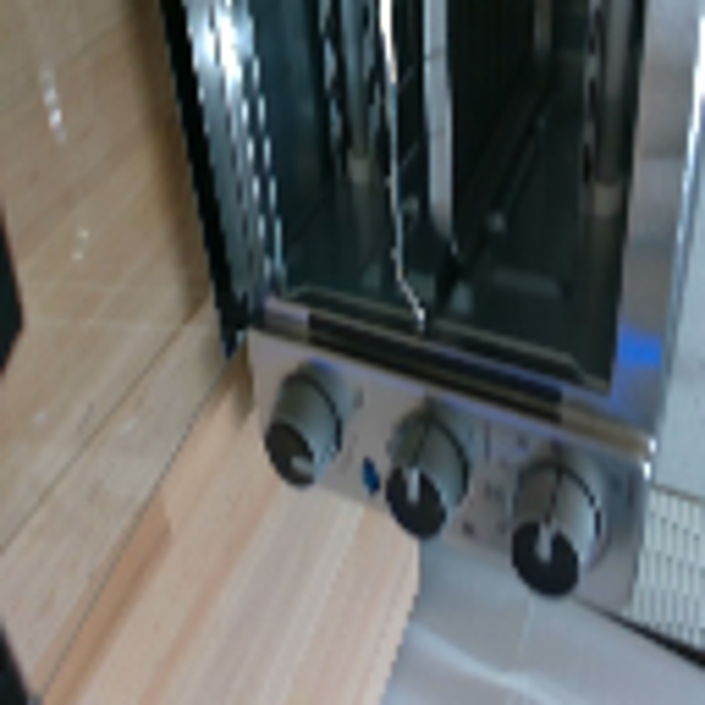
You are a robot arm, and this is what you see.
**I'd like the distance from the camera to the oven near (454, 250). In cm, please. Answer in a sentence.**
The distance between the lens and the oven near (454, 250) is 33.3 cm.

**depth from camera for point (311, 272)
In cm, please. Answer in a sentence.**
The depth of point (311, 272) is 36.0 cm.

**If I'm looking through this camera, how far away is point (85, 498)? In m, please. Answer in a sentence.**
The camera is separated from point (85, 498) by 0.286 m.

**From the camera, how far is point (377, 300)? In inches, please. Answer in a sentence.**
The distance between the lens and point (377, 300) is 13.4 in.

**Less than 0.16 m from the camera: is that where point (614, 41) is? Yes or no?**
No.

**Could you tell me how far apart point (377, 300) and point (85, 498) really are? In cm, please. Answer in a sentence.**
distance from point (377, 300) to point (85, 498) is roughly 15.0 cm

